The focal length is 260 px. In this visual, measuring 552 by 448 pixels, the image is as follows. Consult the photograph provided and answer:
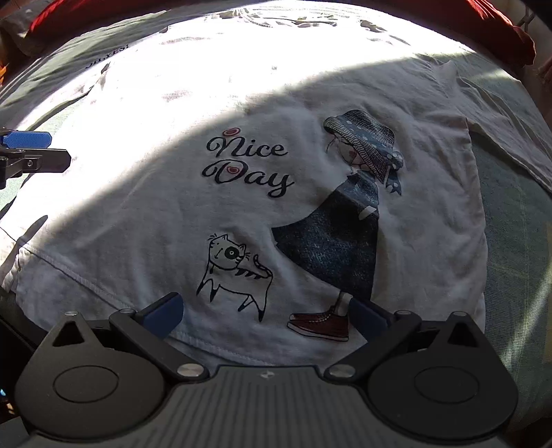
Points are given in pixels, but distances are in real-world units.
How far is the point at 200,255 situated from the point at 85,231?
10.9cm

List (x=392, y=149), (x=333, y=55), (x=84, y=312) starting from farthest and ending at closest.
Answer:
(x=333, y=55) → (x=392, y=149) → (x=84, y=312)

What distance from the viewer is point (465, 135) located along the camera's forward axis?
19.0cm

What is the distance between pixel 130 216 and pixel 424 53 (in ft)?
1.480

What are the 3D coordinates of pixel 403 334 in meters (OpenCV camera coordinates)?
(0.044, 0.032, 0.071)

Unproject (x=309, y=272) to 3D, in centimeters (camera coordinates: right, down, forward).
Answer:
(2.6, 2.2, 15.7)

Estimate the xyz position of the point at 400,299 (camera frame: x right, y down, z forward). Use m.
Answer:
(0.087, 0.041, 0.149)

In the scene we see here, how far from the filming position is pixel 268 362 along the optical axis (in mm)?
140

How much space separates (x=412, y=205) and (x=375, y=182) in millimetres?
34

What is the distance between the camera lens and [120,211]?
0.176 m

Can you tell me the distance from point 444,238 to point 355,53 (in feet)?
0.801

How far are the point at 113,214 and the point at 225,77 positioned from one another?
6.94 inches

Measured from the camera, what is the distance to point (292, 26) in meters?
0.285

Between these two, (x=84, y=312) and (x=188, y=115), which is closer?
(x=84, y=312)

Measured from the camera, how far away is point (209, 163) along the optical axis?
0.616 feet

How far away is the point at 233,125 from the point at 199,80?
3.55 inches

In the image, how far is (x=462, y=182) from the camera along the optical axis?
0.582 ft

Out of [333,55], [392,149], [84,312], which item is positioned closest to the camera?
[84,312]

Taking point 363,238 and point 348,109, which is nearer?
point 363,238

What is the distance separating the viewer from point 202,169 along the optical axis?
0.186 m

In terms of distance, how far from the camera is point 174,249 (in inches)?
6.41

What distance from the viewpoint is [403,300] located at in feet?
0.488

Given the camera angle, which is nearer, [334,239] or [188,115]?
[334,239]
